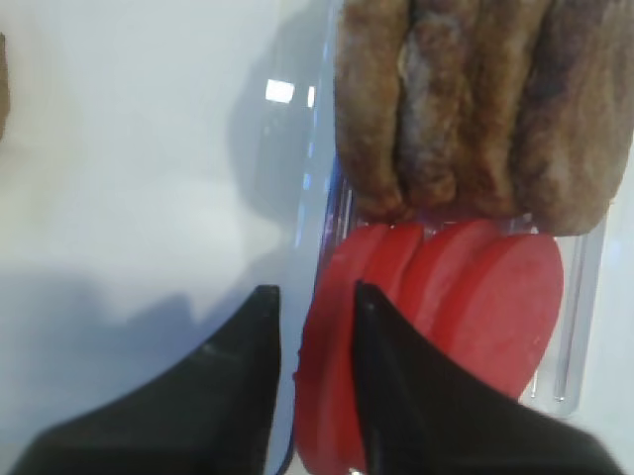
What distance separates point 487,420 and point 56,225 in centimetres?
16.8

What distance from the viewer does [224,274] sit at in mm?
189

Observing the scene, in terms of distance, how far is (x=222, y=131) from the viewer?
0.18 meters

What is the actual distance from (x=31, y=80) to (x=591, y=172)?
0.20m

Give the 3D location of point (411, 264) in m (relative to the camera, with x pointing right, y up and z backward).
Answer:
(0.028, -0.013, -0.146)

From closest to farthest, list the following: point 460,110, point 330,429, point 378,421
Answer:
point 378,421 < point 330,429 < point 460,110

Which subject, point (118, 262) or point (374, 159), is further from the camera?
point (118, 262)

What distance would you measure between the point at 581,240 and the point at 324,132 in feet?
0.41

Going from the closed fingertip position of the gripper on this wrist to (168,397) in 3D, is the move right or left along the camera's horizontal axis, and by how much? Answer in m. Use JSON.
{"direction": "left", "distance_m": 0.021}

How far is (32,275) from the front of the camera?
0.18 meters

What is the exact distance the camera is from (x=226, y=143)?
0.19m

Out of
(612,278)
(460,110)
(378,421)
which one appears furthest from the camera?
(612,278)

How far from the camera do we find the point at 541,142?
5.51 inches

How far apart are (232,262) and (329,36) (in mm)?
96

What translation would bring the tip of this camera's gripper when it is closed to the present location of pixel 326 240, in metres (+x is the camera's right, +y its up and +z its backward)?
(0.003, 0.018, -0.071)

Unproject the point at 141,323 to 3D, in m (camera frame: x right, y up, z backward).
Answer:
(-0.068, -0.038, -0.185)

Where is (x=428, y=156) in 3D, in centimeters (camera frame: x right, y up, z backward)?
(2.7, 1.6, -12.1)

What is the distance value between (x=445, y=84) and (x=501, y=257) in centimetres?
6.9

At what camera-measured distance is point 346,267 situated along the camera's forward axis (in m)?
0.12

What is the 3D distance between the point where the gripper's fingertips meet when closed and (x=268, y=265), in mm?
72

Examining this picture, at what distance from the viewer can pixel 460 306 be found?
0.496 feet

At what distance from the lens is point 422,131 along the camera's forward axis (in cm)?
11.8

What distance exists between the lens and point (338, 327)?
0.12m

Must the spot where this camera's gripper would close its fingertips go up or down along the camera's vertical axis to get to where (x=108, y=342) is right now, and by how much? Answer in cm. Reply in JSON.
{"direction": "down", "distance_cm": 2.0}

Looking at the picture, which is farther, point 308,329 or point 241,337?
point 308,329

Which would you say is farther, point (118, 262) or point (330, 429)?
point (118, 262)

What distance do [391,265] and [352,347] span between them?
0.094 feet
